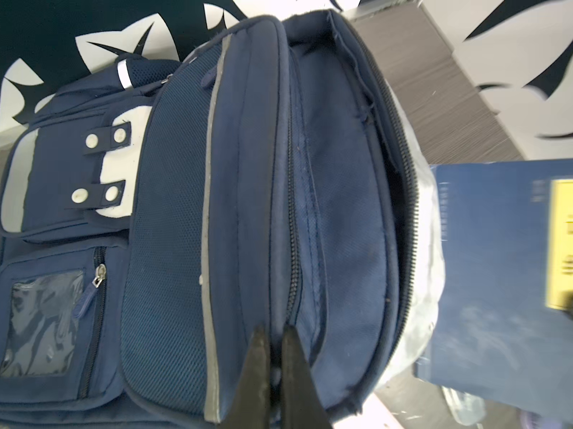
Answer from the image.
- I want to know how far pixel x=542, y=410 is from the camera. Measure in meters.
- 0.197 m.
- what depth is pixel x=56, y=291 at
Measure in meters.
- 0.241 m.
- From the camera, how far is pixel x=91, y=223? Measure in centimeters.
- 24.9 cm.
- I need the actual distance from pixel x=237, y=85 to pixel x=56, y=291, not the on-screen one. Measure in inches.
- 11.1 in.
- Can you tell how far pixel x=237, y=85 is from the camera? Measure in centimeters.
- 12.5 cm.
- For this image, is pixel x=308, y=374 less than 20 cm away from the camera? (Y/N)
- Y.
